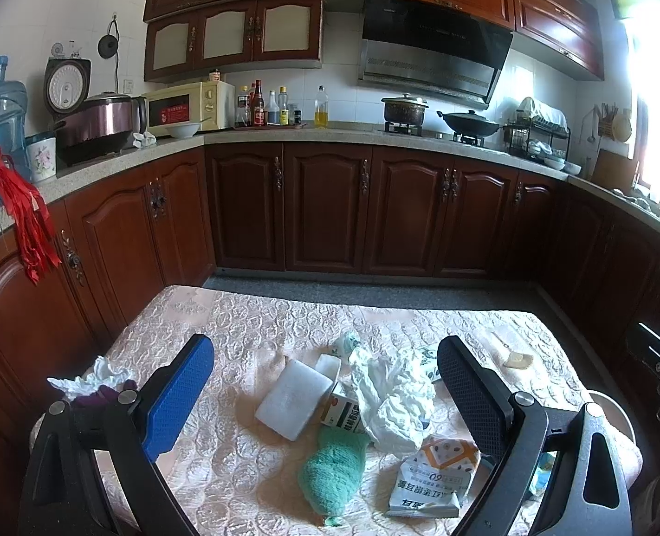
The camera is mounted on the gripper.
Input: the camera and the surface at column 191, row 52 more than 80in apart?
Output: no
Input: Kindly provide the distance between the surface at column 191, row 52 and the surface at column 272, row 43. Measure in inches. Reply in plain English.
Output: 18.0in or so.
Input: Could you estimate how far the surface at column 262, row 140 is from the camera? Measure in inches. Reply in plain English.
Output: The depth is 43.9in.
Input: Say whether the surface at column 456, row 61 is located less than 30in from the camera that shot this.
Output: no
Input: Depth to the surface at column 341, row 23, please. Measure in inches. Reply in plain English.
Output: Somewhere near 48.2in.
